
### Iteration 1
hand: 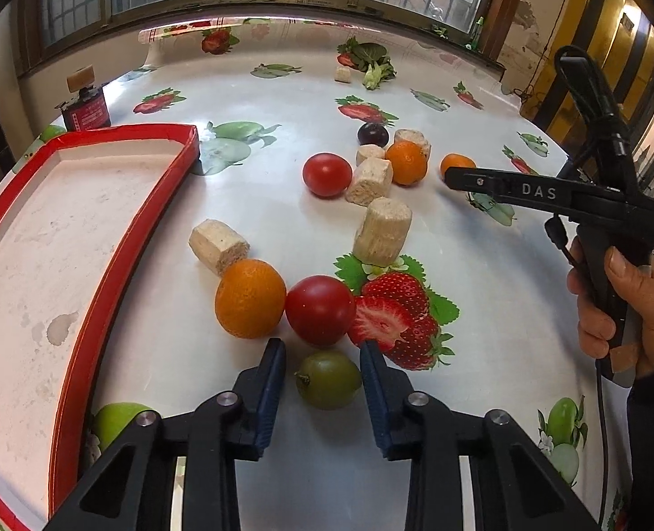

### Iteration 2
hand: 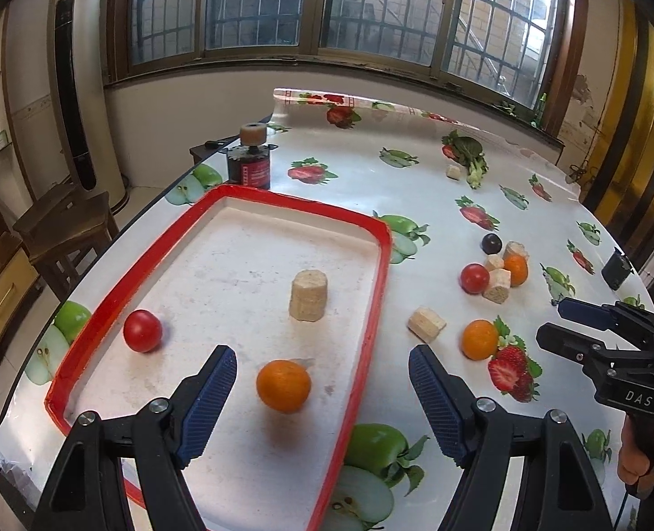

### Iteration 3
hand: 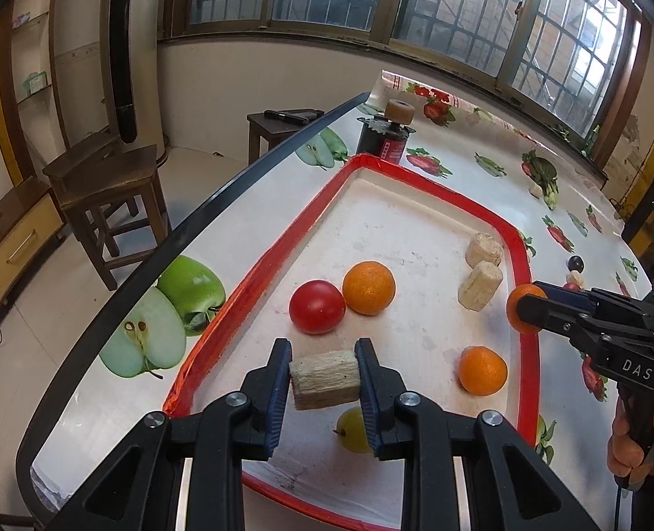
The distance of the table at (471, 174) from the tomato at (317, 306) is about 15 inches.
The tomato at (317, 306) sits 6 inches from the camera.
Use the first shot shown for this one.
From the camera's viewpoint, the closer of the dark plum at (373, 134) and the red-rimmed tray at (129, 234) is the red-rimmed tray.
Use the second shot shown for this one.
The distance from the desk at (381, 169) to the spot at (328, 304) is 12 inches.
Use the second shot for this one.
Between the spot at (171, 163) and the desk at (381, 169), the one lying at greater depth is the spot at (171, 163).
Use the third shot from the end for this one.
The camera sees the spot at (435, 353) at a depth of 5 inches.
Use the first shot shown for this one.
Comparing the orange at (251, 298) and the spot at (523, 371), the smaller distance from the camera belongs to the orange at (251, 298).
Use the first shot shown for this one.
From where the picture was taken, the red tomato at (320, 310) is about 5 inches away.
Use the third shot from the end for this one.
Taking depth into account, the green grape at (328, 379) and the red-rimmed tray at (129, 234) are 5 inches apart.
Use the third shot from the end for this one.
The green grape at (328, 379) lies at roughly 4 inches from the camera.
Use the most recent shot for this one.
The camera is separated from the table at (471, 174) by 16 inches.
